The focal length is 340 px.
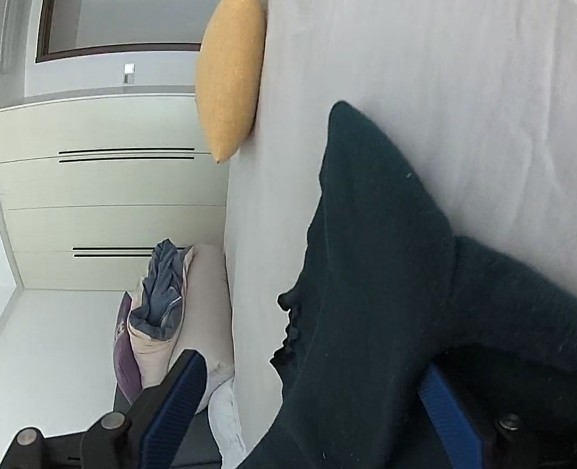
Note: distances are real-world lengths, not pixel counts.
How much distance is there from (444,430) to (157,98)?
2.305 meters

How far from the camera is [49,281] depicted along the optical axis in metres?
2.360

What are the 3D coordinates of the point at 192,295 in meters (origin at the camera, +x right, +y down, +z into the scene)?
(-0.395, 0.242, 1.318)

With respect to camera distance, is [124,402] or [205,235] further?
[205,235]

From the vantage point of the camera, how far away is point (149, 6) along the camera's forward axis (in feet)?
9.318

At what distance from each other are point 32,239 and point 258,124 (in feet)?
8.276

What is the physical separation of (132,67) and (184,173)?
1.063m

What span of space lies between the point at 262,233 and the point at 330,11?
1.315 feet

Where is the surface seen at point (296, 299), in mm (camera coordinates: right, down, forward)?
(8, 63, 323)

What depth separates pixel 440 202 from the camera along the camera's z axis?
0.141 metres

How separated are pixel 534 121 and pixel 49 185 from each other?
2.700m

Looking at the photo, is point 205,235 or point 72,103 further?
point 205,235

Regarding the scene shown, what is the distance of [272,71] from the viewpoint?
21.36 inches

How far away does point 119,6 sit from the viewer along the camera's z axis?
2.746m

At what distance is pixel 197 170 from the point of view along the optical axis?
7.424 ft

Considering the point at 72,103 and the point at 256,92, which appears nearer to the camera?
the point at 256,92

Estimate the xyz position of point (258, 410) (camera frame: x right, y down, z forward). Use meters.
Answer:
(-0.073, 0.394, 0.680)

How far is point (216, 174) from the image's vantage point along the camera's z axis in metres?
2.303

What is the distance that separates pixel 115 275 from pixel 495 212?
2.840m

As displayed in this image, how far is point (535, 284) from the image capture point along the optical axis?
0.273 feet

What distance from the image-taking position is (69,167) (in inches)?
78.93

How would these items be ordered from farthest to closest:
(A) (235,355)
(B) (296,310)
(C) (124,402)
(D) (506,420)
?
(C) (124,402) > (A) (235,355) > (B) (296,310) > (D) (506,420)

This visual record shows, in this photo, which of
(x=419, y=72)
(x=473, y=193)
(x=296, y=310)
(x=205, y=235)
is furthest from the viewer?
(x=205, y=235)
